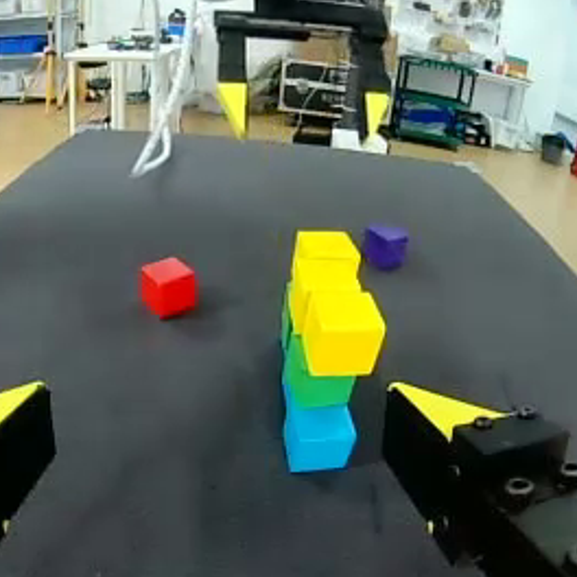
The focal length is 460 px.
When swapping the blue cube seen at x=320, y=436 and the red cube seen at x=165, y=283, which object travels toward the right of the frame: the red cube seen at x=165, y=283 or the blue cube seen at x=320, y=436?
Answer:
the red cube
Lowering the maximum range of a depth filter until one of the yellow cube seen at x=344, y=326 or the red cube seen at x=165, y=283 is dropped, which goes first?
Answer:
the red cube
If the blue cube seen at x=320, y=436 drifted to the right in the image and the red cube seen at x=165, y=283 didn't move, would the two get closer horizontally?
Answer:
no
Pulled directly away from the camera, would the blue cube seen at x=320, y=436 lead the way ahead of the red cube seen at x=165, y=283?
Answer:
no
